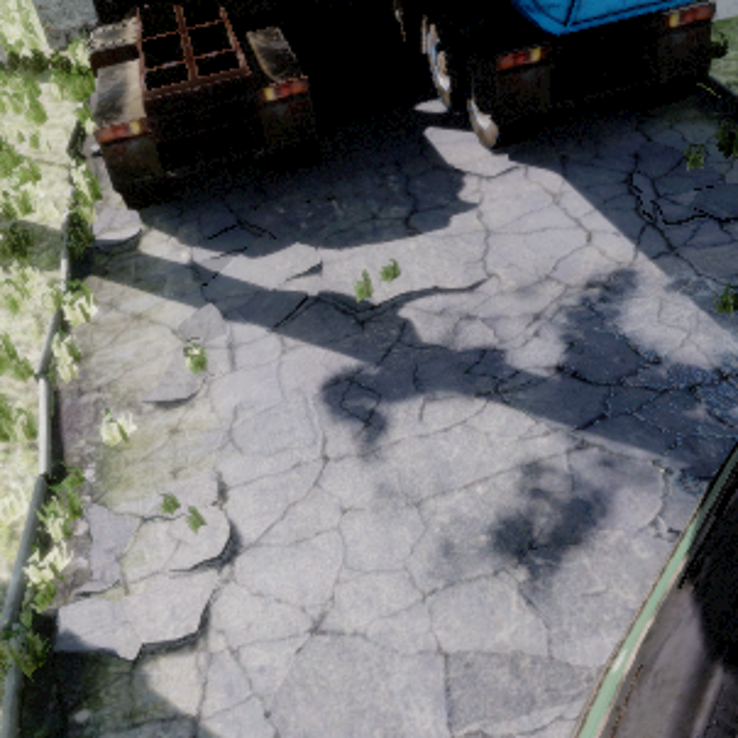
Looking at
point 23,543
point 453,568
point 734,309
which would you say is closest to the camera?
point 453,568

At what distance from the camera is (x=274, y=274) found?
8951mm

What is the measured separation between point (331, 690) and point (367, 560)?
3.38 ft

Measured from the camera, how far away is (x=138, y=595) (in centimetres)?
595

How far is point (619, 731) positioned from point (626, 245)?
6871mm

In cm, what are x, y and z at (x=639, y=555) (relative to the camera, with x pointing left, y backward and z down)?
(-184, -568, 128)

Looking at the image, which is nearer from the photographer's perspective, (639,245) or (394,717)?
(394,717)

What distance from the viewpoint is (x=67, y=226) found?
10.4 metres

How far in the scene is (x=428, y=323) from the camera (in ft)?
26.2

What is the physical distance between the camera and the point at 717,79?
1094 cm

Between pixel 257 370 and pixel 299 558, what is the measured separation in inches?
91.1

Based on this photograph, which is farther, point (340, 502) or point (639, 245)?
point (639, 245)

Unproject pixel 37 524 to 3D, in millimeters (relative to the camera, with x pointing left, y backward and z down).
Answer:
(2833, -6526, 1313)

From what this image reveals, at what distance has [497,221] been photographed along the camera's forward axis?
924cm

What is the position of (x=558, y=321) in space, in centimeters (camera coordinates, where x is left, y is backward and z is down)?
(-181, -776, -48)

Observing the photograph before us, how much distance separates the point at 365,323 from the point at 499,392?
1.69 m

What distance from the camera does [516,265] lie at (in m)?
8.54

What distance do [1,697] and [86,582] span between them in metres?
0.96

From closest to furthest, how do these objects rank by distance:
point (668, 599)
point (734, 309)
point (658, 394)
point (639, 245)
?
1. point (668, 599)
2. point (658, 394)
3. point (734, 309)
4. point (639, 245)

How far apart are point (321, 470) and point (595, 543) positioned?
2.23m

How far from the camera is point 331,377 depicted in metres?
7.55

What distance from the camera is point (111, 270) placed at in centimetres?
957

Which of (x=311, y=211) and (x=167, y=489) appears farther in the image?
(x=311, y=211)
